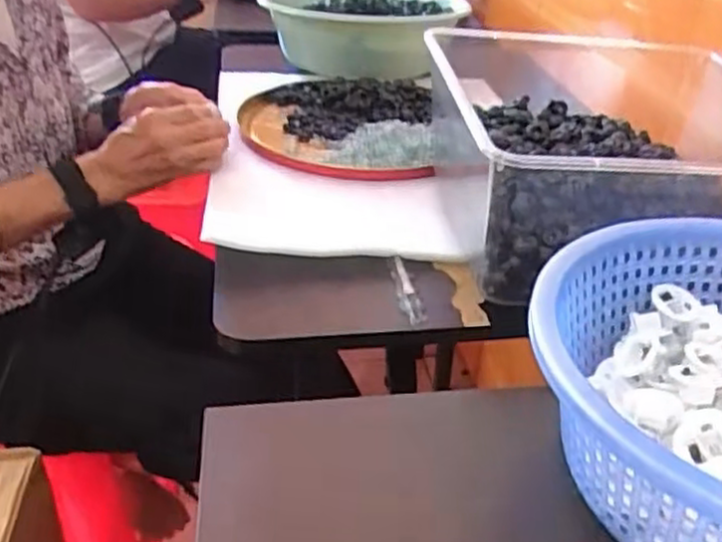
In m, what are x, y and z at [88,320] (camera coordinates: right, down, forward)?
(-0.306, 0.056, 0.865)

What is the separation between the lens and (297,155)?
0.816 metres

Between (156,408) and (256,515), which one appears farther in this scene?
(156,408)

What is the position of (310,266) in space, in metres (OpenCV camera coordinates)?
(-0.042, -0.004, 0.637)

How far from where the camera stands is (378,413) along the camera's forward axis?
49.5 cm

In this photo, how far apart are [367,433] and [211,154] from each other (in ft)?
1.245

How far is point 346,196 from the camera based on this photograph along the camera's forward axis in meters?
0.769

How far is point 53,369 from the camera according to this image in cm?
85.0

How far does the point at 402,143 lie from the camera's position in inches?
31.64

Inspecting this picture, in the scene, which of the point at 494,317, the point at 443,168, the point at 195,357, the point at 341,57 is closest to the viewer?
the point at 494,317

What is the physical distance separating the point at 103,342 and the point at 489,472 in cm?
52.3

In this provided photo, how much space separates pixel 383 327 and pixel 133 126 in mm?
341

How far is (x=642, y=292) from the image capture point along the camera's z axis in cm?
51.1

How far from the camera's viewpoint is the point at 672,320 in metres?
0.494

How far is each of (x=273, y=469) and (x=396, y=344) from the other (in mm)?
140

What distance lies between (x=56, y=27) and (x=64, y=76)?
0.183 ft

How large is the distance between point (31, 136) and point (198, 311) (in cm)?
27.0

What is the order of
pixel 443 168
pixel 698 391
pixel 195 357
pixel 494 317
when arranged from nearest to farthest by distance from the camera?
1. pixel 698 391
2. pixel 494 317
3. pixel 443 168
4. pixel 195 357

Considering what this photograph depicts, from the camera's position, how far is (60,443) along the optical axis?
2.894 ft

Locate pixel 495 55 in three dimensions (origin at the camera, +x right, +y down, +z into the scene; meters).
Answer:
(0.197, -0.317, 1.095)

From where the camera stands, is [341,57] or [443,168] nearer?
[443,168]

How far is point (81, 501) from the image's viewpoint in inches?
38.13

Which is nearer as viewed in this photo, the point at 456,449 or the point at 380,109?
the point at 456,449
